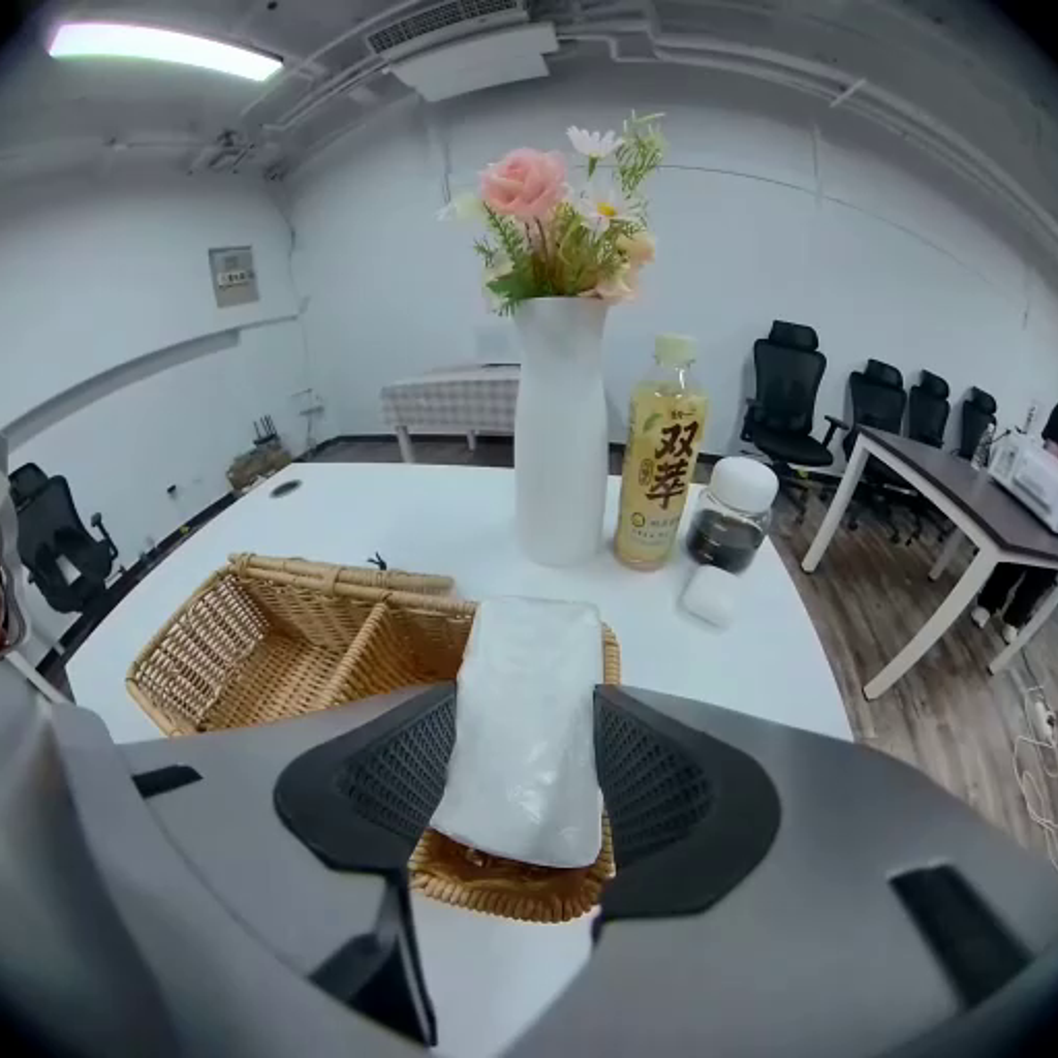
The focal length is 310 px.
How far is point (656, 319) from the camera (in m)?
1.769
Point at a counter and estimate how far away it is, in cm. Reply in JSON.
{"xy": [397, 517], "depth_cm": 40.6}
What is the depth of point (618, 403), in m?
2.168
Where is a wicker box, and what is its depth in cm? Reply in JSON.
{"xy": [253, 618], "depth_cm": 22.5}
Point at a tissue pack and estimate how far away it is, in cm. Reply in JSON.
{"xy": [534, 639], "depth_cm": 11.9}
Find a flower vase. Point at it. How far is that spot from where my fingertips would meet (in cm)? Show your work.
Where the fingertips would meet: pixel (504, 679), depth ≈ 10.7 cm
Flower vase: pixel (563, 424), depth ≈ 24.1 cm
Ahead = object depth − fingertip depth = 24.1 − 10.7 = 13.4 cm
Right of the fingertips ≈ 3.8 cm
Down from the fingertips ≈ -14.0 cm
Straight-line distance = √(ahead² + right² + down²) = √(13.4² + 3.8² + (-14.0)²) = 19.7 cm
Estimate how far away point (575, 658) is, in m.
0.112
